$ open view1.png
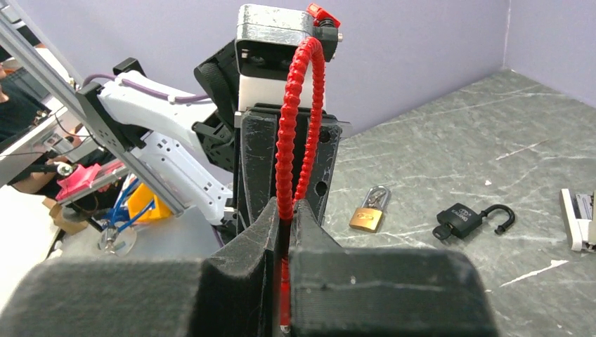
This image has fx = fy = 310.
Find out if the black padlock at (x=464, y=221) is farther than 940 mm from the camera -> No.
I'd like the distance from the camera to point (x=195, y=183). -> 522 mm.
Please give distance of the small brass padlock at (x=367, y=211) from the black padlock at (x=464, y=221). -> 180 mm.
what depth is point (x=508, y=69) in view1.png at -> 808 mm.
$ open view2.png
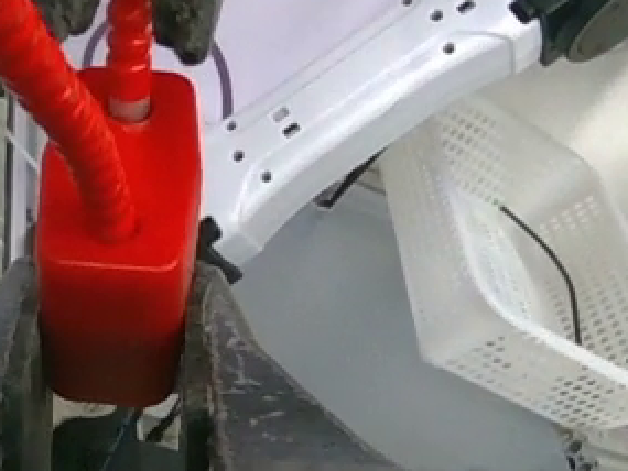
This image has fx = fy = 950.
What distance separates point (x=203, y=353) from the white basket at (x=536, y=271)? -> 952 mm.
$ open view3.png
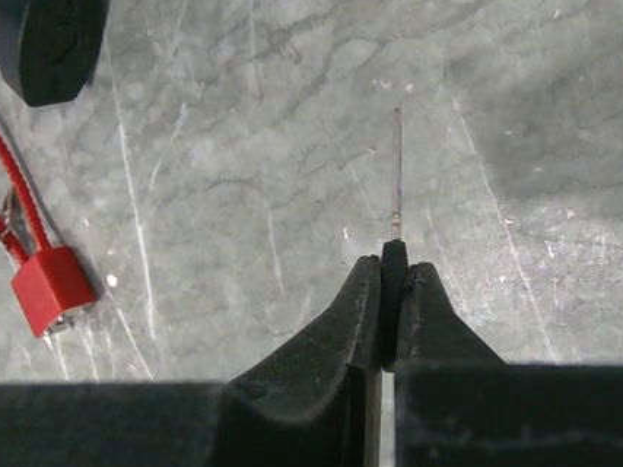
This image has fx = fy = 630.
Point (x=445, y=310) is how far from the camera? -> 106 mm.
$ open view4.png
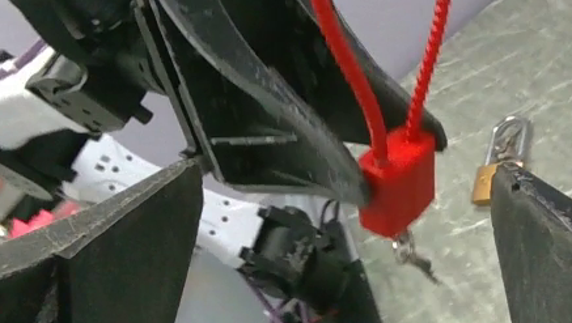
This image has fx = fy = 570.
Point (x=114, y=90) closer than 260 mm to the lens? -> No.
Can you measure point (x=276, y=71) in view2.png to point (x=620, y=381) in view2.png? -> 367 mm.
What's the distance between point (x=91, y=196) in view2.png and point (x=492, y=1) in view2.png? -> 398 mm.
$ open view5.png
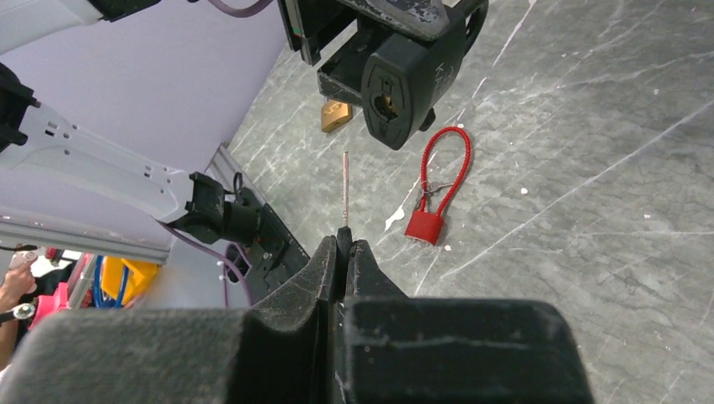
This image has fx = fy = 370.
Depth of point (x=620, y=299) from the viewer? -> 278 mm.
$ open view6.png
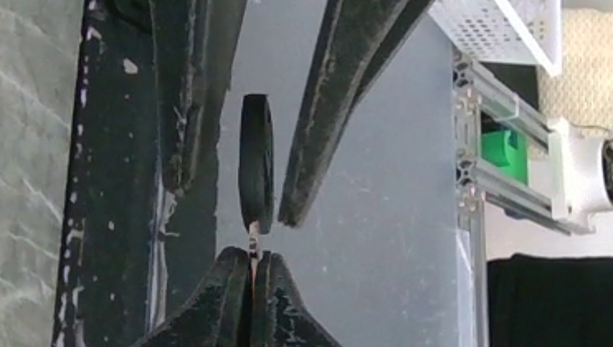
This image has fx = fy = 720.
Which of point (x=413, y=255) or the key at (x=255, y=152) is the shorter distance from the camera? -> The key at (x=255, y=152).
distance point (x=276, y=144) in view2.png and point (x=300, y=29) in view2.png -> 334 mm.
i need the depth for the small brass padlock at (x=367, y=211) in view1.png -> 625 mm.
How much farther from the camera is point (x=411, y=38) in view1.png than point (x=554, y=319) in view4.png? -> 659 mm.
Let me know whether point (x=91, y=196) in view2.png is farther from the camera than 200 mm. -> No.
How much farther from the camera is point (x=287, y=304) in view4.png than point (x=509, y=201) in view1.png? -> 195 mm.
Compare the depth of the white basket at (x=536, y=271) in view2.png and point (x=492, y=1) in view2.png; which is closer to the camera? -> Point (x=492, y=1) in view2.png.
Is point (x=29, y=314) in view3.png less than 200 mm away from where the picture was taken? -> No.
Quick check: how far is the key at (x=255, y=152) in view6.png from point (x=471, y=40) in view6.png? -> 728 mm.
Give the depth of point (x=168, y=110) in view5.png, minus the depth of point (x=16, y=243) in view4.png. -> 634 mm.
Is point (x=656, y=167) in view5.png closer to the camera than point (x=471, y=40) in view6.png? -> Yes.
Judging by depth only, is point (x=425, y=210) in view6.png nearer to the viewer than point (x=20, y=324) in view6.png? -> No.
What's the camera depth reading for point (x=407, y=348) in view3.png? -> 90 mm.
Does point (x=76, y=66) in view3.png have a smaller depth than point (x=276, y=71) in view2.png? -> Yes.
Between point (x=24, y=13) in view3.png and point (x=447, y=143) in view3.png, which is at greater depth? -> Point (x=24, y=13) in view3.png.
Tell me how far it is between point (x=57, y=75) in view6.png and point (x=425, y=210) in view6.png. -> 452 mm.
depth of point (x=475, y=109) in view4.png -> 706 mm.
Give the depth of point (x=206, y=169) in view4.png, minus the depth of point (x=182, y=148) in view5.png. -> -516 mm.
